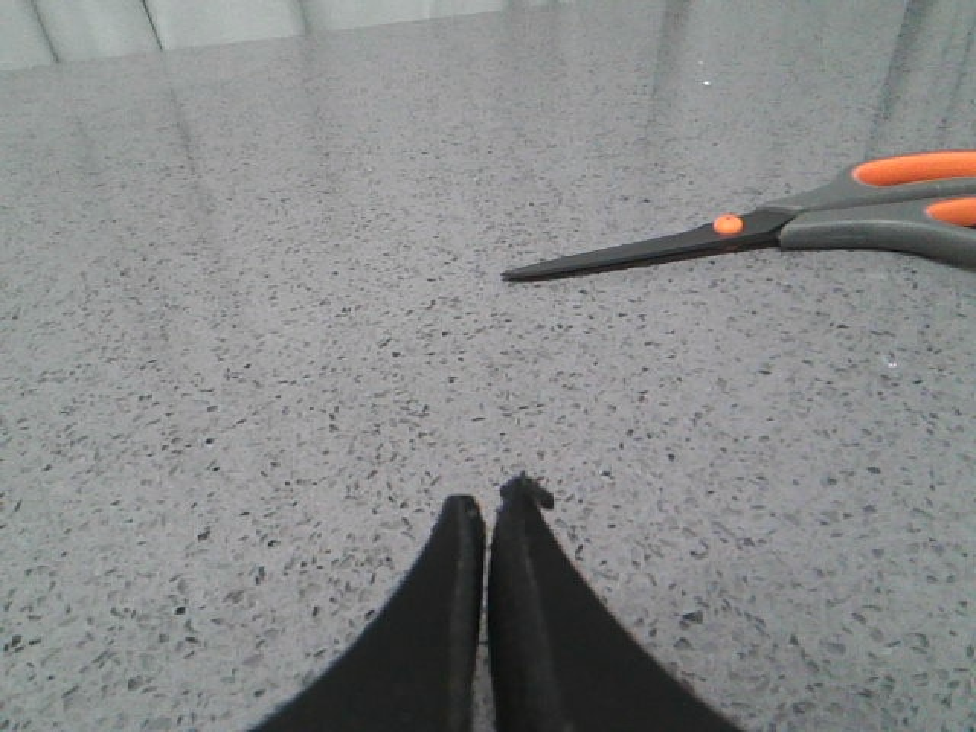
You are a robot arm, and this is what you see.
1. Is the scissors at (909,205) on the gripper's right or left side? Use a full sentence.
Horizontally, the scissors at (909,205) is offset from the gripper to the right.
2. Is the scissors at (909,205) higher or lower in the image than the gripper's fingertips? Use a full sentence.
In the image, the scissors at (909,205) appears higher than the gripper's fingertips.
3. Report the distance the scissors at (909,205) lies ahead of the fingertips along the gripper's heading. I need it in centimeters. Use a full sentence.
The approach-axis offset between the TCP and the scissors at (909,205) is 16.1 centimeters.
